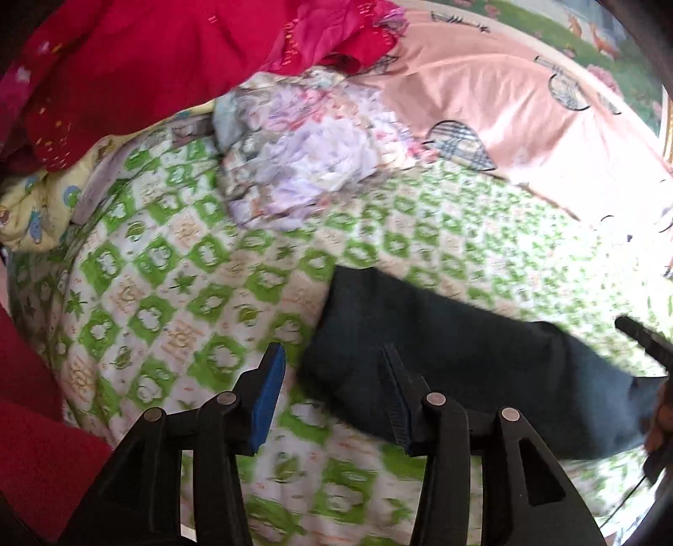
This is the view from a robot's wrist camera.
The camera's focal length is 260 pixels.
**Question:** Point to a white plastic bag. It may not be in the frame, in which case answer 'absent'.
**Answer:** absent

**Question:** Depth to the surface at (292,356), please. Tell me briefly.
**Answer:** About 19.7 cm from the camera.

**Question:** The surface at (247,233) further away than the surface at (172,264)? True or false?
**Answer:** true

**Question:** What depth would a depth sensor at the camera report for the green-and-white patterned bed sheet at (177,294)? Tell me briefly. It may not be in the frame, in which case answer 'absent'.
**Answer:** Roughly 21.7 cm from the viewpoint.

